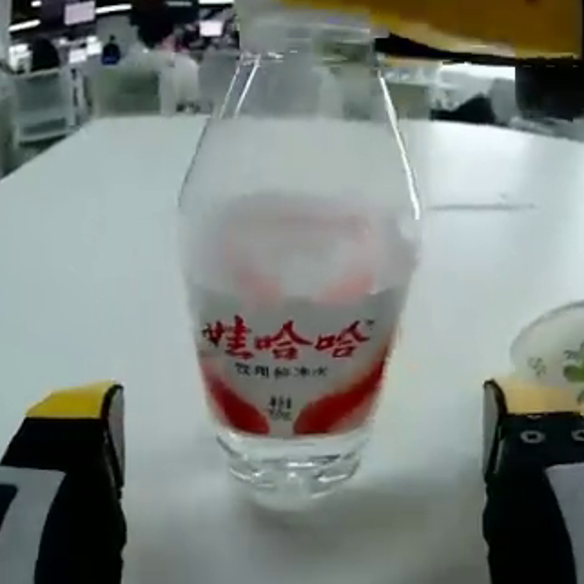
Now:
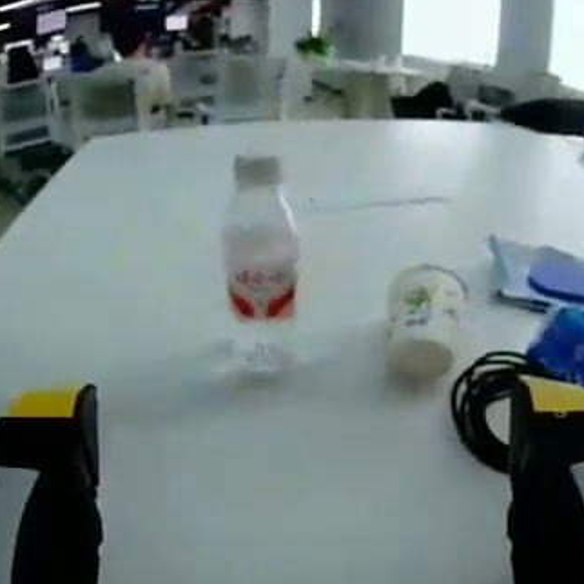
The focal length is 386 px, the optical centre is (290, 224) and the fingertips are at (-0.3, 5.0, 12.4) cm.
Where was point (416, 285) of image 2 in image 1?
[581, 336]
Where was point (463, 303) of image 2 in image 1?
out of view
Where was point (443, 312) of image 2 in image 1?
out of view
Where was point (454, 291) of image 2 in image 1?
out of view
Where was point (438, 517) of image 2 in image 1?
out of view
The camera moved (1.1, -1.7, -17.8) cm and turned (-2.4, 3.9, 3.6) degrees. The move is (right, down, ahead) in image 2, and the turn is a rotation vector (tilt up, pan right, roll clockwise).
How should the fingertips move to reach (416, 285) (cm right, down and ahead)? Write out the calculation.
In image 1: (581, 336)
Lens distortion: too large to triangulate
Depth ≈ 30.9 cm
Right of the camera ≈ 10.5 cm
Down from the camera ≈ 5.1 cm
From the fingertips = (right, down, depth) - fingertips = (10.5, 5.1, 30.9) - (-0.3, 5.0, 12.4) = (10.8, 0.1, 18.5) cm
Between the fingers? no
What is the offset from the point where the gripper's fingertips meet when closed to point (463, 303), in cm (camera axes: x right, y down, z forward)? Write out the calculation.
In image 1: out of view, so can't triangulate
Depth ≈ 30.3 cm
Right of the camera ≈ 14.8 cm
Down from the camera ≈ 6.8 cm
From the fingertips = (right, down, depth) - fingertips = (14.8, 6.8, 30.3) - (-0.3, 5.0, 12.4) = (15.1, 1.8, 17.9) cm
Between the fingers? no
